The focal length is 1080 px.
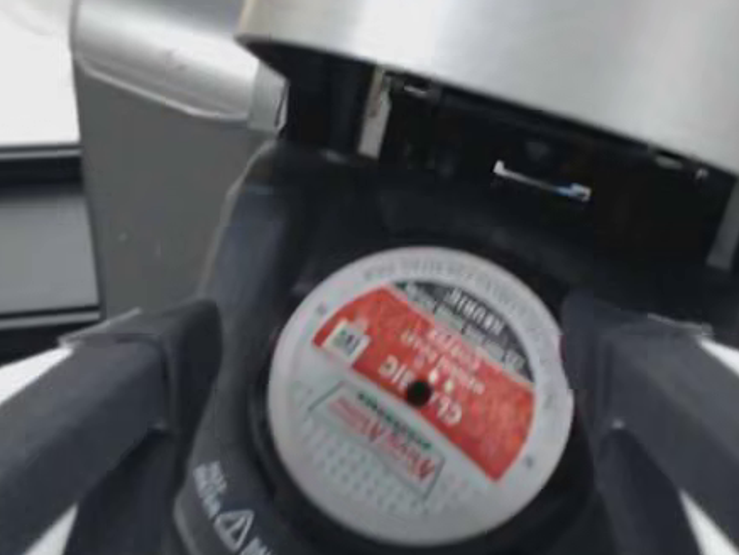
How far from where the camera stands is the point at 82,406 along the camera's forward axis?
85 mm

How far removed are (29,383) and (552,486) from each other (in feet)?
0.361

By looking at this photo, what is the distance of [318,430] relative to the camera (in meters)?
0.182

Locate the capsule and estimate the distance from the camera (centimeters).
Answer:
(420, 393), 18.1 centimeters

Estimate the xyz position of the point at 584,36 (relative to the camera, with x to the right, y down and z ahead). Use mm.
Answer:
(28, -32, 144)

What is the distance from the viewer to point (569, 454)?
179 mm

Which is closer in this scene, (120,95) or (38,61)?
(120,95)

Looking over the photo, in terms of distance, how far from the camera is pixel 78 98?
266 mm

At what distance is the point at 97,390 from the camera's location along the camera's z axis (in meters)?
0.089

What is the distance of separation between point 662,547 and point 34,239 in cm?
59.0

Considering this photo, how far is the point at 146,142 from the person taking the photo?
10.36 inches

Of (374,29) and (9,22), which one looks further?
(9,22)

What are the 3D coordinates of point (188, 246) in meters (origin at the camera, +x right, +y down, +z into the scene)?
(-0.046, -0.008, 0.278)

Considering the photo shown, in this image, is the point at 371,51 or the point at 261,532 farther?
the point at 261,532

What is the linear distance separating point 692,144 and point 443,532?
0.074 metres

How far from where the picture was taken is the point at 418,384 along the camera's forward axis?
0.595 ft

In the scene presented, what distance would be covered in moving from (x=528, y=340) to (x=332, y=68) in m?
0.076

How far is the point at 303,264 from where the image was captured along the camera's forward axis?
19.7 centimetres
